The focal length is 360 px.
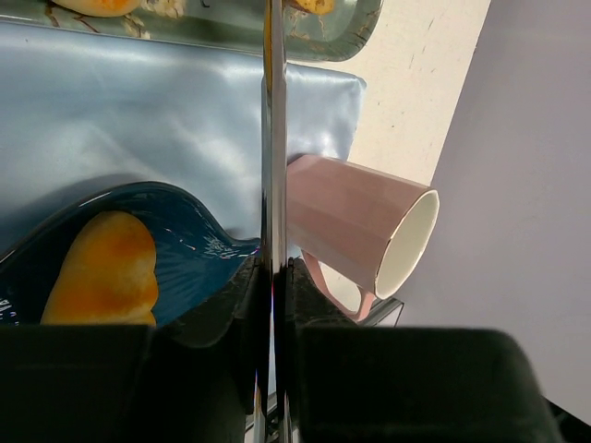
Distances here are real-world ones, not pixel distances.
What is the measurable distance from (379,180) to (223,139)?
10.5 cm

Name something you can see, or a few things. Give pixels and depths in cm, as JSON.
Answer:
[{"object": "roll", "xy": [102, 268], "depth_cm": 16.6}]

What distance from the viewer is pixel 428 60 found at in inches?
15.97

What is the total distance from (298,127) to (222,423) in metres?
0.24

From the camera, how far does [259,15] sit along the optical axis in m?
0.21

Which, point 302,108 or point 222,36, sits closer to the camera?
point 222,36

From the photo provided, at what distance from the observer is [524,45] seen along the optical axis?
51.0 cm

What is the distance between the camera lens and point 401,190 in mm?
231

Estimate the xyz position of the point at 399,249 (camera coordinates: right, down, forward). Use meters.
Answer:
(0.082, 0.018, 0.266)

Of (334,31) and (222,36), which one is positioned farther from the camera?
(334,31)

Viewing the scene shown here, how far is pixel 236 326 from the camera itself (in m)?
0.08

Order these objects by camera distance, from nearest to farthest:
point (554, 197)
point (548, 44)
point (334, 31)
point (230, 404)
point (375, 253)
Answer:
point (230, 404) < point (375, 253) < point (334, 31) < point (548, 44) < point (554, 197)

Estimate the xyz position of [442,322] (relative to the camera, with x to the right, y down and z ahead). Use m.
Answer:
(0.299, 0.189, 0.700)

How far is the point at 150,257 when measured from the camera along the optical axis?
0.605ft

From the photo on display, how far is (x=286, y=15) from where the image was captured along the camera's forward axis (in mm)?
227

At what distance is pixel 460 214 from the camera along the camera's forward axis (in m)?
0.63

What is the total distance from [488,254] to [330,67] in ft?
1.59

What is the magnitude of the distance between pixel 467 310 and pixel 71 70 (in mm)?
698
